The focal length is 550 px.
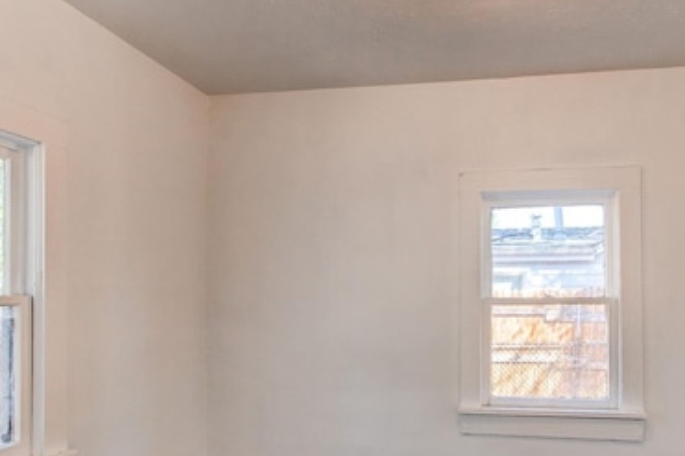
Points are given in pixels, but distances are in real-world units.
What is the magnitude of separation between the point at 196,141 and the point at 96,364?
52.6 inches

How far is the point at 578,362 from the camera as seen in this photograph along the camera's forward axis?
2654 millimetres

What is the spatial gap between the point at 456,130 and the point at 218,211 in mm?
1411

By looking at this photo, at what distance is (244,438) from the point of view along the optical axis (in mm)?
3105

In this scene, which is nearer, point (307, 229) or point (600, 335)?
point (600, 335)

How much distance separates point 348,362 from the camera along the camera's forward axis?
9.74ft

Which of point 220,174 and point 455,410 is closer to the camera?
point 455,410

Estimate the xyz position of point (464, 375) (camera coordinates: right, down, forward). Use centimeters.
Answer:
(64, 78, 277)

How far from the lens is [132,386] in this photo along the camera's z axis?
2.63 metres

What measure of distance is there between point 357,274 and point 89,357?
129cm

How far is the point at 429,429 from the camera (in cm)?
280

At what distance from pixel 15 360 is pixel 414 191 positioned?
1.88 metres

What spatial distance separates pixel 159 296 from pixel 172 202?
19.4 inches

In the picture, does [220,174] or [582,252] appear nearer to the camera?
[582,252]

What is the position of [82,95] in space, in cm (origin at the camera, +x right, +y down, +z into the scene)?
(-102, -52, 247)

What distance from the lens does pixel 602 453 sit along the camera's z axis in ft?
8.23

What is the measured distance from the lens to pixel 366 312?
2.97m

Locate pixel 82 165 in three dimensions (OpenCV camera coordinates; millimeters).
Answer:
(-1026, -239, 2446)

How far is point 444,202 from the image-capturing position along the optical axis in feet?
9.52

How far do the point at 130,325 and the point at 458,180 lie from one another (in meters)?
1.74

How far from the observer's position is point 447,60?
267 cm
